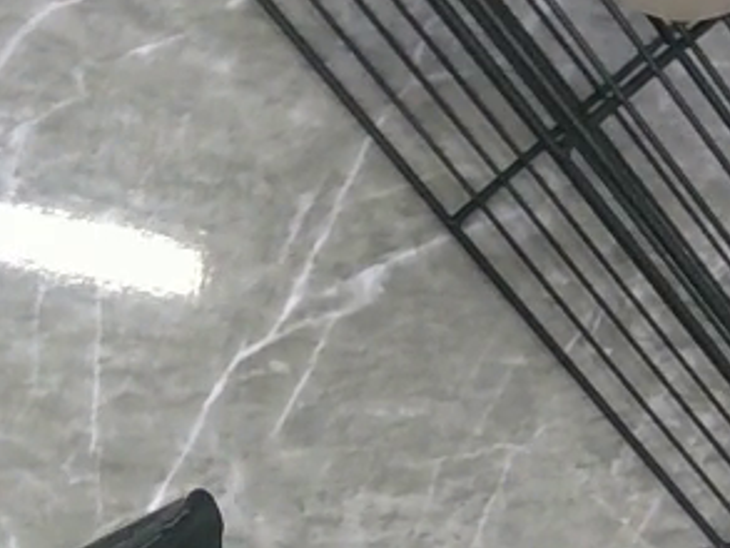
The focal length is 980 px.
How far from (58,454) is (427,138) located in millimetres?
208

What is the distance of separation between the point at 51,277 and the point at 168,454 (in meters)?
0.09

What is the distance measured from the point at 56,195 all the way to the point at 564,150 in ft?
0.73

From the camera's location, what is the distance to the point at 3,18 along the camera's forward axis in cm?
43.3

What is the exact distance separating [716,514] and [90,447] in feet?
0.97

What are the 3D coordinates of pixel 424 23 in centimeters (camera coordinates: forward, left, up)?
(46.8, -2.9, 11.4)

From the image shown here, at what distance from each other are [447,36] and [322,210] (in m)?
0.10

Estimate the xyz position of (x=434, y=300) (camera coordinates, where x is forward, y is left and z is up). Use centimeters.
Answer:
(45.2, -3.2, -1.2)

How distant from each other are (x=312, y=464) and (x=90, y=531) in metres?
0.09

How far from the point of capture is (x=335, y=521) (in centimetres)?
43.1

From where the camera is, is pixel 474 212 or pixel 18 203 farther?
pixel 474 212

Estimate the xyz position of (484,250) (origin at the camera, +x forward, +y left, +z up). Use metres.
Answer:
(0.458, -0.056, 0.011)

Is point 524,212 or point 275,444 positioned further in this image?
point 524,212

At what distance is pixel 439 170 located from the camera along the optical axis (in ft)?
1.50

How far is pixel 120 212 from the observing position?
16.97 inches

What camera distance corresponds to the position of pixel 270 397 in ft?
1.42

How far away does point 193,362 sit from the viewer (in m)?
0.43

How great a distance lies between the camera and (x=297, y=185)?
0.45 meters

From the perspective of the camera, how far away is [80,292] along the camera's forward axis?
42.4 centimetres

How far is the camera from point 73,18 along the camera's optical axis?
438mm

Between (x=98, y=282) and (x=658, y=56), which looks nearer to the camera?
(x=98, y=282)
